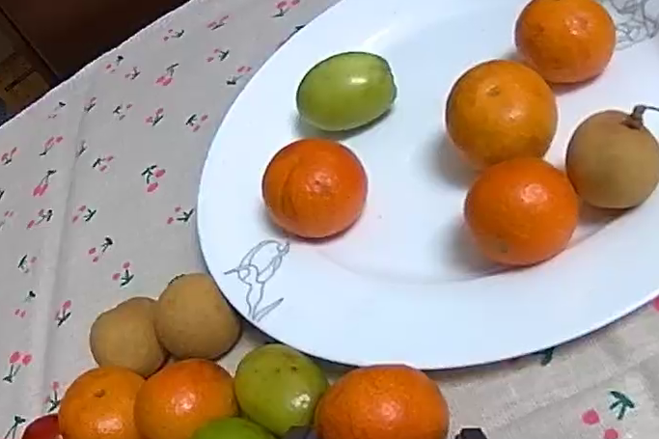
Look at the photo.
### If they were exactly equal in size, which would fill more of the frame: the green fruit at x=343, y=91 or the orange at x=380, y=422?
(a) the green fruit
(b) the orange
b

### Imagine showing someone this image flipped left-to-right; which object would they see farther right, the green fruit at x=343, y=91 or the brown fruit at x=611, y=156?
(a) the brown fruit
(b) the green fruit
b

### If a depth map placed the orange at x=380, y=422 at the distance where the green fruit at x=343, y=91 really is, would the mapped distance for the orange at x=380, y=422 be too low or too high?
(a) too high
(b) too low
a

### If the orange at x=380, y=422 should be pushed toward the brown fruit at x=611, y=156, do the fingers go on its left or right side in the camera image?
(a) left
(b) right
a

